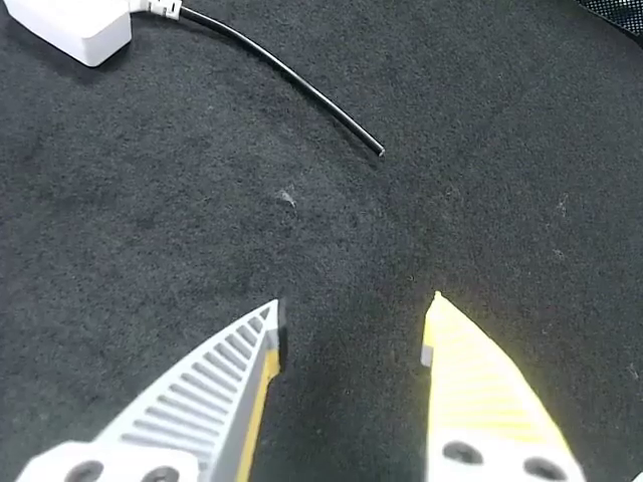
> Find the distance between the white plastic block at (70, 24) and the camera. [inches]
7.8 inches
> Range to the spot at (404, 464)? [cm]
16.7 centimeters
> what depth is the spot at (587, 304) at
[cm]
22.3 centimeters
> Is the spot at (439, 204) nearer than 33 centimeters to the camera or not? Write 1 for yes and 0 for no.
1
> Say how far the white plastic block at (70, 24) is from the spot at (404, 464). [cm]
22.4 centimeters
